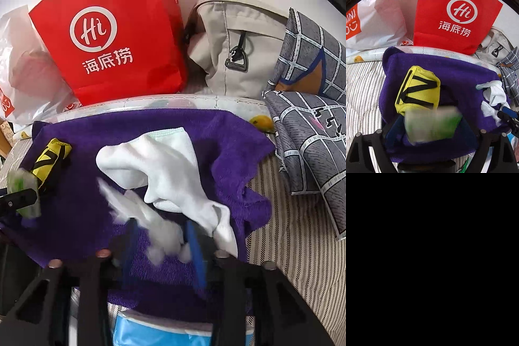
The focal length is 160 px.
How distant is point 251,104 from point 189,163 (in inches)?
5.16

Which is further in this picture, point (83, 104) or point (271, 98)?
point (83, 104)

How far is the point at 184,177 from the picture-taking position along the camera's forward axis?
0.120 metres

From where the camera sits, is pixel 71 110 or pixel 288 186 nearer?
pixel 288 186

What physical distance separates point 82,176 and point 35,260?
0.414 feet

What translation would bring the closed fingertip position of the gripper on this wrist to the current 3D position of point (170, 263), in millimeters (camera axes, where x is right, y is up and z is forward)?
(5, -37, 2)

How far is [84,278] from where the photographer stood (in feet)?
0.169

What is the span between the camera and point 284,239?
130mm

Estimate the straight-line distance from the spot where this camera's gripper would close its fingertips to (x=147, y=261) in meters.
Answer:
0.042

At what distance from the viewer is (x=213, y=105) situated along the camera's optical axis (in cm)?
18.7

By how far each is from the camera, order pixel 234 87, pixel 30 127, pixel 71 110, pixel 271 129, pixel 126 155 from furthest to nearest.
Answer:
1. pixel 30 127
2. pixel 71 110
3. pixel 234 87
4. pixel 271 129
5. pixel 126 155

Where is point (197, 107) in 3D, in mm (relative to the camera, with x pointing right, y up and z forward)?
(31, 80, 189)

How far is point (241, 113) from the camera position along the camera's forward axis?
0.179 metres

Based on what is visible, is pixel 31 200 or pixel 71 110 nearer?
pixel 31 200

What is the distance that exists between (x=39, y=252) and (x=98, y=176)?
12.5 centimetres

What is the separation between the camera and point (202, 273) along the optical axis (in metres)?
0.065

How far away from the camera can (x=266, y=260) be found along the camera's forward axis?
0.125 metres

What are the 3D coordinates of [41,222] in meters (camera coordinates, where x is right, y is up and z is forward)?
(-0.181, -0.066, 0.166)

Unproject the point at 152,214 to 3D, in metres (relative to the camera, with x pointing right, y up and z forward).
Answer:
(-0.017, -0.034, 0.131)

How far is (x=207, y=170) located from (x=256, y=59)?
0.572 feet

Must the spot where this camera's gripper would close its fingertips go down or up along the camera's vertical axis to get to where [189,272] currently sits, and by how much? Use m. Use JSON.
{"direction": "down", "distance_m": 0.042}

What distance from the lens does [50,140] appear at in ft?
0.758

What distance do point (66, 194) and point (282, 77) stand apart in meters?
0.328

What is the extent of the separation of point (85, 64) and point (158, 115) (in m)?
0.177

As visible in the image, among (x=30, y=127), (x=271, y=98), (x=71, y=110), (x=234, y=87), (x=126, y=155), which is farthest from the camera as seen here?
(x=30, y=127)

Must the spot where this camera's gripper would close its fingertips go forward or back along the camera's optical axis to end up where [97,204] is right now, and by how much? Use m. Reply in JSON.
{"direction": "forward", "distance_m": 0.045}

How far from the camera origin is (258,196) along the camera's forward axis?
0.365ft
